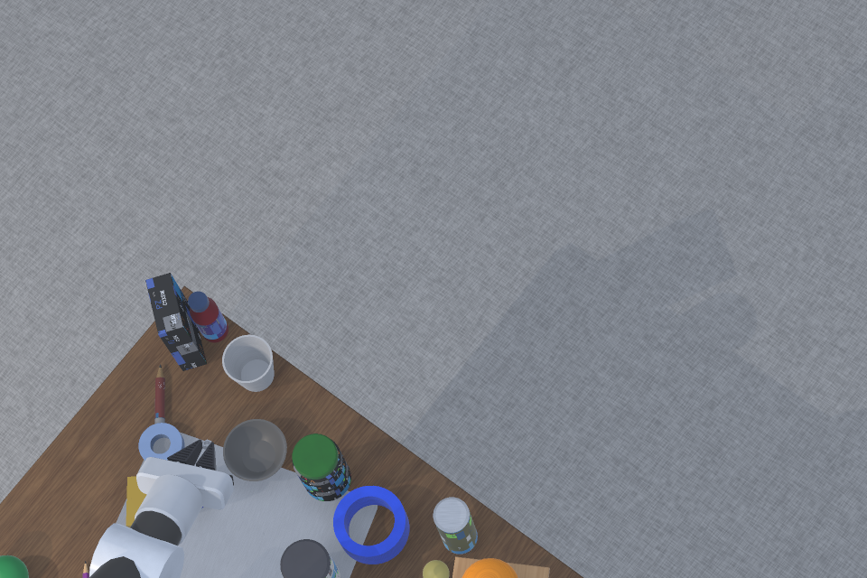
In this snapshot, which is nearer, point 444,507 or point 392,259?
point 444,507

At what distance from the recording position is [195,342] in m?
3.360

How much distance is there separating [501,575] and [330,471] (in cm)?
38.3

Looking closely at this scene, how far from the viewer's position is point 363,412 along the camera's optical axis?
13.288 ft

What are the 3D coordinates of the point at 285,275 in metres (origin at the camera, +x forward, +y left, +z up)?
(4.166, 0.282, 0.025)

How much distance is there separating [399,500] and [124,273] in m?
1.143

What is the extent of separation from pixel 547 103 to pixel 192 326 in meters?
1.117

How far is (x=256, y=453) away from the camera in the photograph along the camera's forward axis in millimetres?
3361

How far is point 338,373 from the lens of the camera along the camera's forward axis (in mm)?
4083

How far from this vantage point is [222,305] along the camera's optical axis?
4.159 m

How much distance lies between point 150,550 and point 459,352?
1308mm

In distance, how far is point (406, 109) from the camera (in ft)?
13.990

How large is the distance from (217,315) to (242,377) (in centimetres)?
11.1

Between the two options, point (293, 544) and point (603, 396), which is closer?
point (293, 544)

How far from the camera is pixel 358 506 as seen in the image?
10.824ft

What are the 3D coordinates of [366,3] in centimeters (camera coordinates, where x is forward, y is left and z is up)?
(435.9, 13.4, 57.0)

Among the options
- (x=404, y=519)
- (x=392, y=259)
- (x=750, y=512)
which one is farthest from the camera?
(x=392, y=259)

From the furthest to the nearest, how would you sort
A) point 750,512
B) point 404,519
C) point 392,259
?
point 392,259
point 750,512
point 404,519

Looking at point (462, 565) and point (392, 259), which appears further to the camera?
point (392, 259)

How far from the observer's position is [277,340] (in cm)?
412.0

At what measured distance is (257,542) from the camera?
331.4 centimetres

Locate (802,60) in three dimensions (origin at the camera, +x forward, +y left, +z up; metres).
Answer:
(4.207, -0.710, 0.439)
